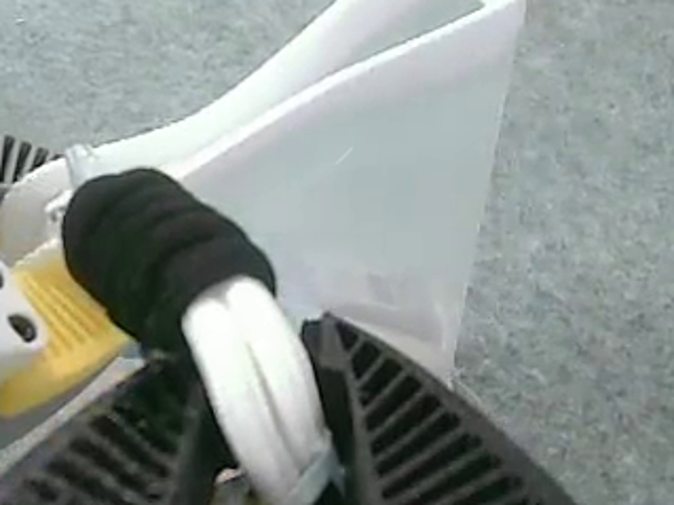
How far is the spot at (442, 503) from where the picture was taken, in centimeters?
9.7 cm

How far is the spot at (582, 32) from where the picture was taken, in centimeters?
45.0 cm

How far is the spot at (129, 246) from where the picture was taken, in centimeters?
12.6 cm

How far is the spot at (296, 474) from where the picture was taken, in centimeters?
11.7 cm

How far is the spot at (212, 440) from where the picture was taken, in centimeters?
11.6 cm

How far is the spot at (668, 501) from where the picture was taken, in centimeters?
35.2 cm

